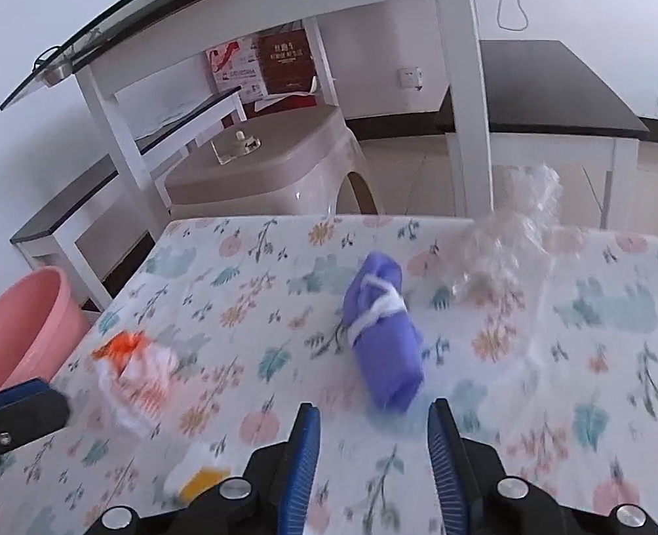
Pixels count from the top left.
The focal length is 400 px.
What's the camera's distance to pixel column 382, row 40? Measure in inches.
57.8 in

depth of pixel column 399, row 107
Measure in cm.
164.8 cm

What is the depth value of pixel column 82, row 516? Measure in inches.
6.9 in

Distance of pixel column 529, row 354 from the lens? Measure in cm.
18.8 cm

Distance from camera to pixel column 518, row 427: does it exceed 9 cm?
yes

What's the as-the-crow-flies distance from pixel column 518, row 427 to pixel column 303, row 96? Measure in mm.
1628 mm

